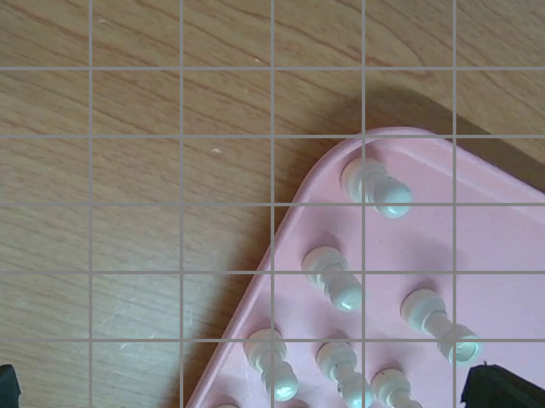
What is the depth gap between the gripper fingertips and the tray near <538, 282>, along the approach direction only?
Roughly 10.5 centimeters ahead of the tips.
